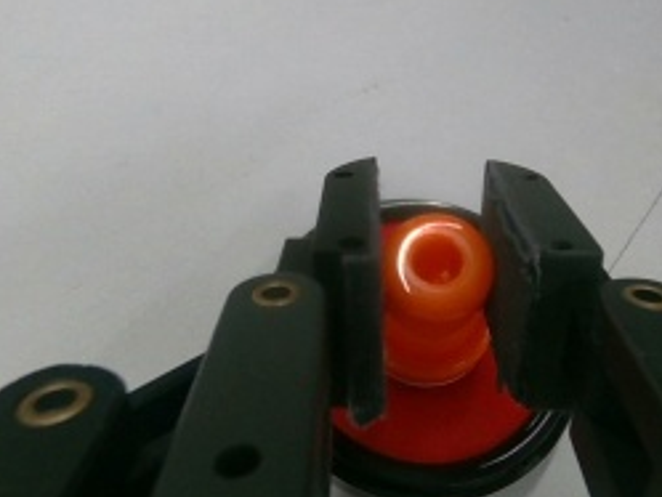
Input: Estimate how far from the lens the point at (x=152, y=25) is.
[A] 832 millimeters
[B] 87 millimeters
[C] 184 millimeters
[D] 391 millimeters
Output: [C] 184 millimeters
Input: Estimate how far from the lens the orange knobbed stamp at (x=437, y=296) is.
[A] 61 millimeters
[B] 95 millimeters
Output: [B] 95 millimeters
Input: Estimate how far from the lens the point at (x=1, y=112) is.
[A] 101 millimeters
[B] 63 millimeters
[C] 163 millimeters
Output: [C] 163 millimeters
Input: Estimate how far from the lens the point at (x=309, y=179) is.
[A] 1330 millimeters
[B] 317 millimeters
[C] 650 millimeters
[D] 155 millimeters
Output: [D] 155 millimeters
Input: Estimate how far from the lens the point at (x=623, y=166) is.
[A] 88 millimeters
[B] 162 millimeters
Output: [B] 162 millimeters
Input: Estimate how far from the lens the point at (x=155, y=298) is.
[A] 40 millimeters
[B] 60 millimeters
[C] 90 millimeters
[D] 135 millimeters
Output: [D] 135 millimeters
